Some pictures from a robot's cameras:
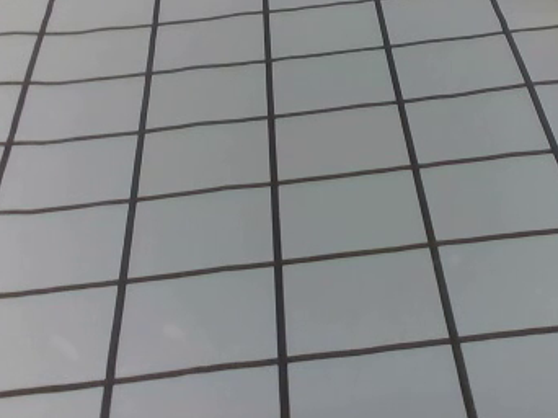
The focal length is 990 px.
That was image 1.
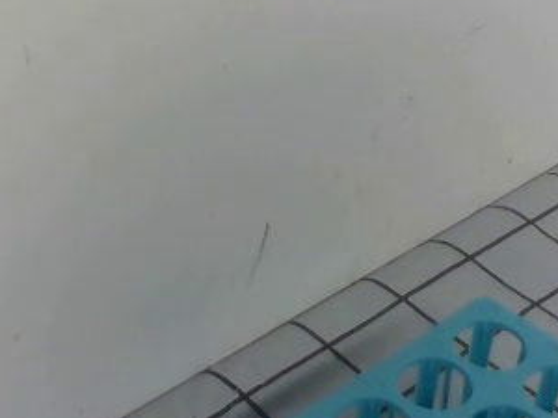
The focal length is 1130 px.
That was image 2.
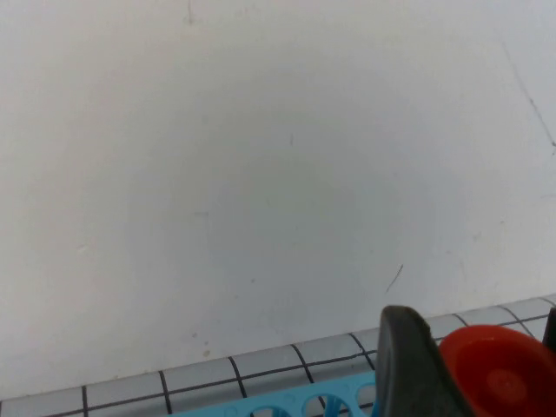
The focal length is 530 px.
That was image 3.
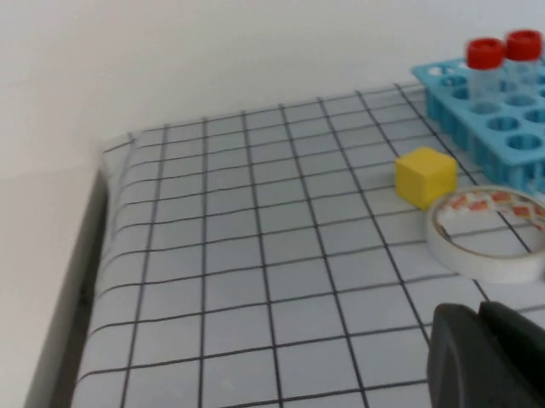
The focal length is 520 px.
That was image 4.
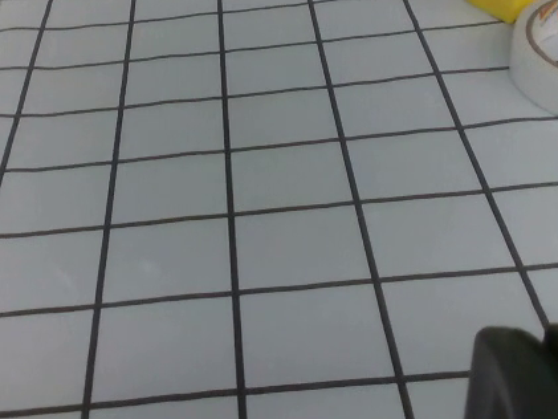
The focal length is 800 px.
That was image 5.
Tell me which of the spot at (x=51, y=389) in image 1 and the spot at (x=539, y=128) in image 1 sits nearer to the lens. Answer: the spot at (x=51, y=389) in image 1
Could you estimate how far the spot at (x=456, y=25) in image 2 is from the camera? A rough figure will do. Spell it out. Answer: forty-eight centimetres
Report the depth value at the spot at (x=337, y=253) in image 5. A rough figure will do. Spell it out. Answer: thirty centimetres
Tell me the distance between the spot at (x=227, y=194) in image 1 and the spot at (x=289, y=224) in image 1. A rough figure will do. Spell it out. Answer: three centimetres
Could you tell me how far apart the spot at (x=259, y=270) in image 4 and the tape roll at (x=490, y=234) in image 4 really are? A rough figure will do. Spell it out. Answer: nineteen centimetres
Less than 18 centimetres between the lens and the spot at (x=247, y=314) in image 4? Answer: no
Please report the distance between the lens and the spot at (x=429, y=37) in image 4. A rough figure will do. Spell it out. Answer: sixty-two centimetres
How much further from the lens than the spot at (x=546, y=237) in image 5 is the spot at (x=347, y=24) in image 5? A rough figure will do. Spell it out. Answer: thirteen centimetres
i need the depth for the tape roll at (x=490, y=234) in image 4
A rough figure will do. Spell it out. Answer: forty-one centimetres
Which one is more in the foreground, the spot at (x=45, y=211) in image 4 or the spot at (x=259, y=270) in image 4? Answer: the spot at (x=259, y=270) in image 4
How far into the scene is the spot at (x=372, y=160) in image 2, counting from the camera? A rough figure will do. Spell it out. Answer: forty-nine centimetres
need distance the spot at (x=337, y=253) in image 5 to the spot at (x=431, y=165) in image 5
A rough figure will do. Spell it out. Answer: six centimetres
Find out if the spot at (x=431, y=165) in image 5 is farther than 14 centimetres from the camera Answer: yes
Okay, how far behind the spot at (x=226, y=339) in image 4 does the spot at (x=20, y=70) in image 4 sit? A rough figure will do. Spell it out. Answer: twenty-six centimetres
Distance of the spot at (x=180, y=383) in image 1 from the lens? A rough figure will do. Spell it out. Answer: twenty-eight centimetres
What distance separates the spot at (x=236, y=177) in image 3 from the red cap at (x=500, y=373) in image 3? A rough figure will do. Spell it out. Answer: twenty-one centimetres
